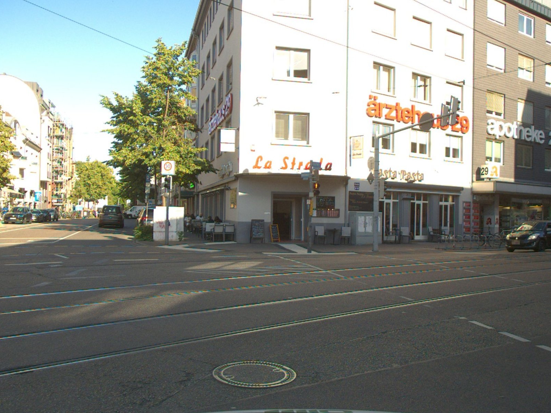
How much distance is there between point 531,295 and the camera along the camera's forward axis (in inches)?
421

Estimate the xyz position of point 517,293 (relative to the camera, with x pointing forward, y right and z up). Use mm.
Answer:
(11009, 4798, -1635)

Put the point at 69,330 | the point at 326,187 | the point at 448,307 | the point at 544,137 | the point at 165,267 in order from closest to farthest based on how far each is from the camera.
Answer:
1. the point at 69,330
2. the point at 448,307
3. the point at 165,267
4. the point at 326,187
5. the point at 544,137

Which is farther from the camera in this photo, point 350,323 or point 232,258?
point 232,258

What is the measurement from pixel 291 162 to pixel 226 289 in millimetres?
17685

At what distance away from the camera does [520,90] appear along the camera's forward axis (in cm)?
3914

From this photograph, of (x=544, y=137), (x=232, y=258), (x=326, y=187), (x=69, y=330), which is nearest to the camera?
(x=69, y=330)

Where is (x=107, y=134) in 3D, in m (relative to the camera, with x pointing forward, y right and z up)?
(29.67, -8.97, 3.68)

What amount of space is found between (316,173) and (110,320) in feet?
52.4

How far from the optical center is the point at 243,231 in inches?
1073

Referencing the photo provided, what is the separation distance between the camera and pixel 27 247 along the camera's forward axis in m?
21.3

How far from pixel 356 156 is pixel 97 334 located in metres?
23.0

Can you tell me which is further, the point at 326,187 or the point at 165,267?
the point at 326,187

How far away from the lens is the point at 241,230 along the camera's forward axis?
2727 cm

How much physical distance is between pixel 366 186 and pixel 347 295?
65.5 feet

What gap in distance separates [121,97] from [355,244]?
46.1 ft

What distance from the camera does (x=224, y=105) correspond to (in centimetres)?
3244

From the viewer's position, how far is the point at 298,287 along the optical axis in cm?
1110

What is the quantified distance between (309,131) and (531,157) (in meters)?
20.9

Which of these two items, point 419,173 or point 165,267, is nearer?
point 165,267

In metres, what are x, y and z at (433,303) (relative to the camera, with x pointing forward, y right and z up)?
(9.38, 2.67, -1.56)

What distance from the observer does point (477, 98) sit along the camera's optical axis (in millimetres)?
35904

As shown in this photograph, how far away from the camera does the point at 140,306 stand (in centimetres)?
840
